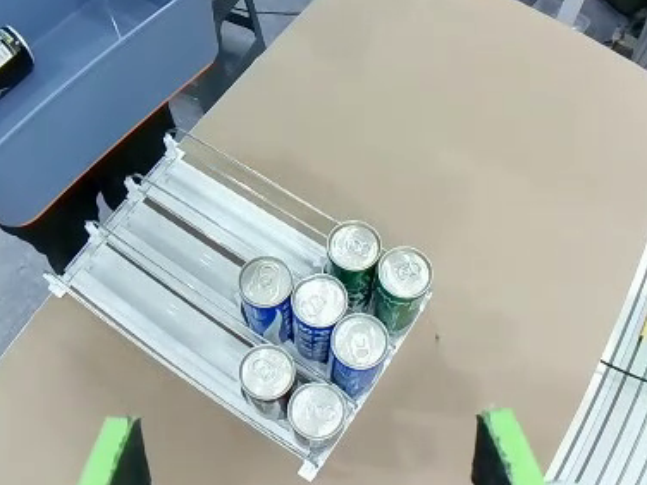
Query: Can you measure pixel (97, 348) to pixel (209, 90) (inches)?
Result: 50.8 inches or so.
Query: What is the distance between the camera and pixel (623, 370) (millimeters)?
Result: Somewhere near 822 millimeters.
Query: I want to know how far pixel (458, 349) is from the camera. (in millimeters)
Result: 688 millimeters or so.
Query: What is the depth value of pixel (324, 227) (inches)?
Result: Estimated at 29.4 inches.
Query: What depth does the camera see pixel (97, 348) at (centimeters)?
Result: About 67.4 centimeters from the camera.
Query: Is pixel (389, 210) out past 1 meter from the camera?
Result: no
